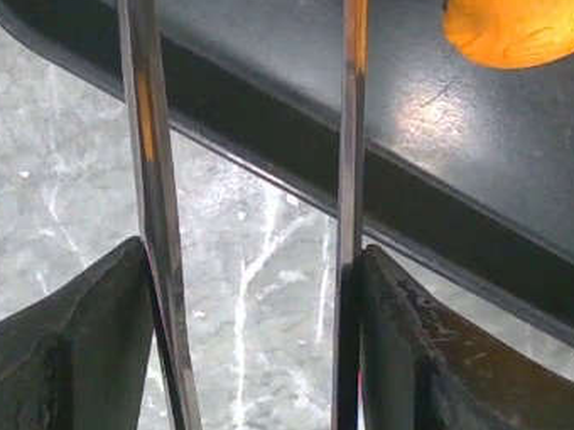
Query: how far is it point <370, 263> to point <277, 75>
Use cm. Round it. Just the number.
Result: 11
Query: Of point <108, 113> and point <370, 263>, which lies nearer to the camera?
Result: point <370, 263>
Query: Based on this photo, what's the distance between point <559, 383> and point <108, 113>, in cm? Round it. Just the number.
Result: 19
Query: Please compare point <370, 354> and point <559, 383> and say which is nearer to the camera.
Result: point <559, 383>
